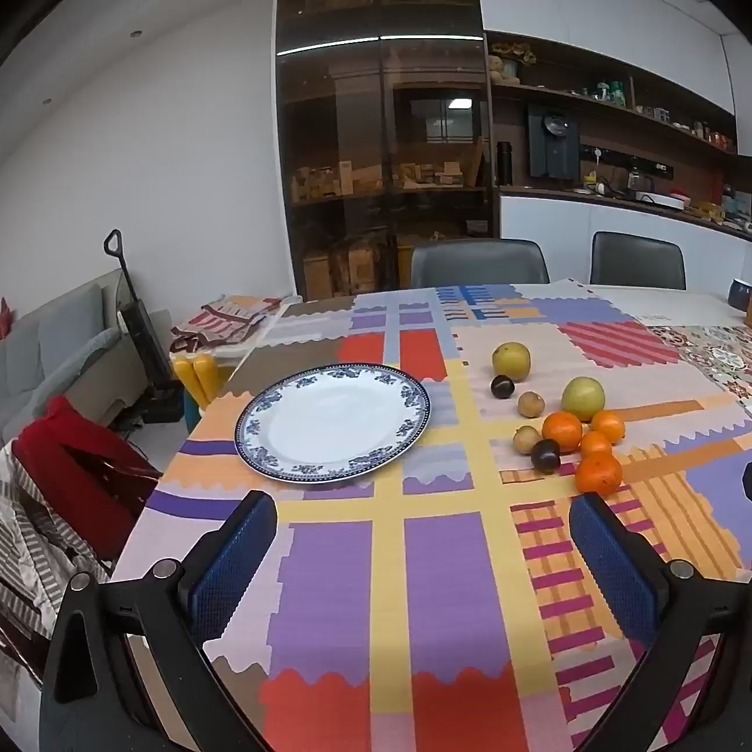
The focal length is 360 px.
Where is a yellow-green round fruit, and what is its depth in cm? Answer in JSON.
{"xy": [512, 358], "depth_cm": 41.6}
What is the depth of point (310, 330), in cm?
63.1
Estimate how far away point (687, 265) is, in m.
1.307
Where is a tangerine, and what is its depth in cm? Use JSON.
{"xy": [560, 427], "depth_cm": 31.0}
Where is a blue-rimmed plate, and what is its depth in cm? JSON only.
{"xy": [328, 424], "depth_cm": 37.7}
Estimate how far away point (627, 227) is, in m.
1.218
